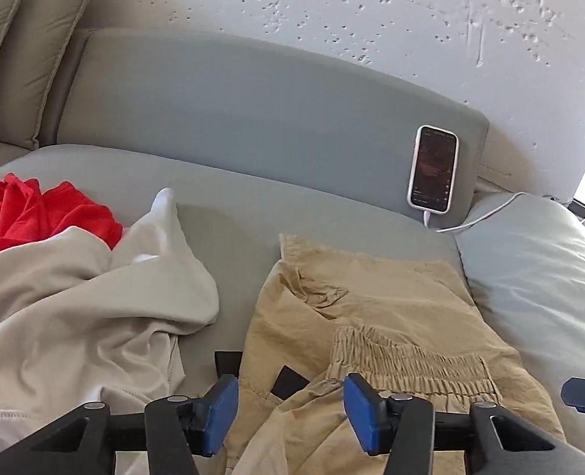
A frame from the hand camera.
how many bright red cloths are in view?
There is one bright red cloth.
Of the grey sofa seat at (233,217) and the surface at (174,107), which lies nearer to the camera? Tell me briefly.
Closer: the grey sofa seat at (233,217)
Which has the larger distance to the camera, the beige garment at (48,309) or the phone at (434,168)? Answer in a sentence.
It would be the phone.
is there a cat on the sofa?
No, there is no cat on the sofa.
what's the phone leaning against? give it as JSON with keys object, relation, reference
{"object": "phone", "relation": "leaning against", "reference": "grey sofa backrest"}
